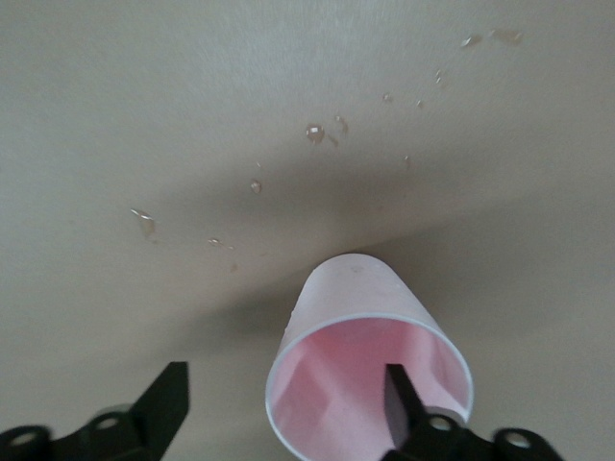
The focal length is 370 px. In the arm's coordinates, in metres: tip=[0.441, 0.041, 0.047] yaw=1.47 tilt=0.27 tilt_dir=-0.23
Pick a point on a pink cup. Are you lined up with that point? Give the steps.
Pink cup: at (312, 400)
Where the gripper would land: (287, 375)
Offset right in the picture ≈ 0.011 m
Offset up in the picture ≈ -0.015 m
Picture right, in the arm's axes = (cos(yaw), sin(yaw)) = (cos(1.47), sin(1.47)) = (0.101, 0.995)
Picture up, in the arm's axes = (-sin(yaw), cos(yaw)) = (-0.995, 0.101)
Move = offset right · picture right + offset up · picture up = 0.011 · (0.101, 0.995) + (-0.015) · (-0.995, 0.101) = (0.016, 0.009) m
New position = tip + move = (0.441, 0.041) + (0.016, 0.009) = (0.457, 0.050) m
Length of the move = √(0.016² + 0.009²) = 0.018 m
Lined up (within 0.02 m)? 0.018 < 0.02, so yes
